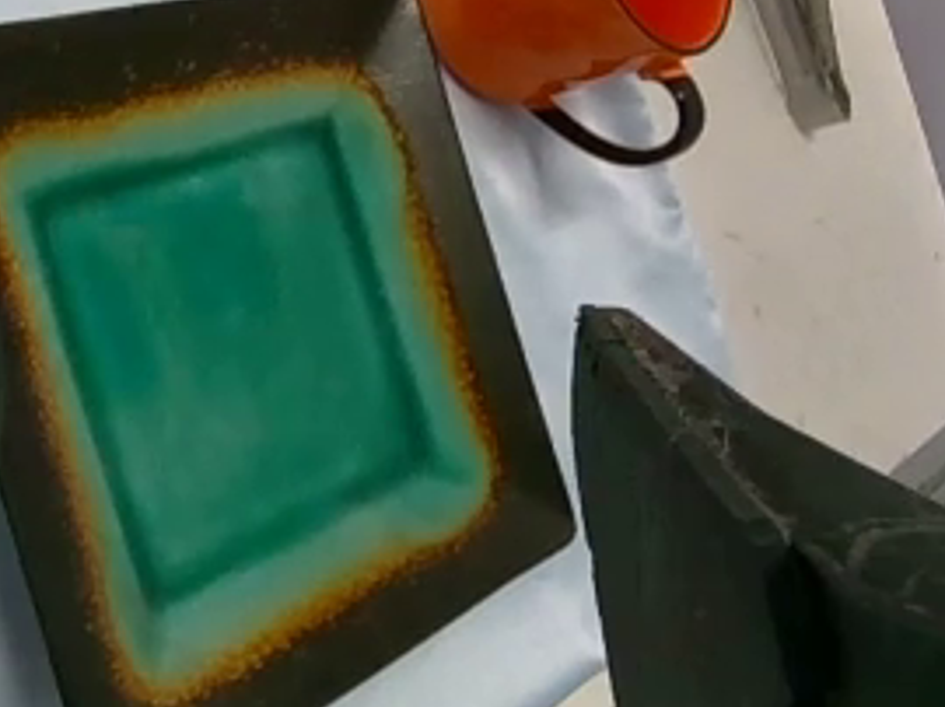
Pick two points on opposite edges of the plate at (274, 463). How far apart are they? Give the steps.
Physical span ≈ 20.7 cm
Edge pixels: (134, 10), (344, 692)
Apparent span = √((344 − 134)² + (692 − 10)²) = 714 px
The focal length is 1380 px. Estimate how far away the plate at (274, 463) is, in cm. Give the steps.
Depth = focal length × physical span ÷ apparent span = 1380 × 20.7 ÷ 714 = 40.0 cm
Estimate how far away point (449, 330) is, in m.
0.468
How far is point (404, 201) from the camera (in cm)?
46.7
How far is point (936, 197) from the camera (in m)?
0.791
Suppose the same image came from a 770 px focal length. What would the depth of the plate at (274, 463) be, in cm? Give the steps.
Depth = focal length × physical span ÷ apparent span = 770 × 20.7 ÷ 714 = 22.3 cm
